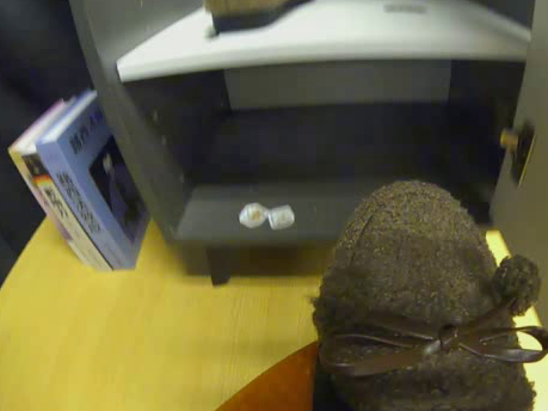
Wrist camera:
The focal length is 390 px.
The yellow wooden tabletop at x=109, y=353 and the orange mat at x=270, y=405: which of them is farther from the lens? The yellow wooden tabletop is the more distant one.
The white shelf at x=396, y=31 and the brown fuzzy shoe at x=422, y=293: which of them is farther from the lens? The white shelf is the more distant one.
The point at x=235, y=195 and the point at x=105, y=96: which of them is farther from the lens? The point at x=235, y=195 is the more distant one.
The point at x=166, y=357 and the point at x=353, y=7: which of them is farther from the lens? The point at x=166, y=357 is the more distant one.
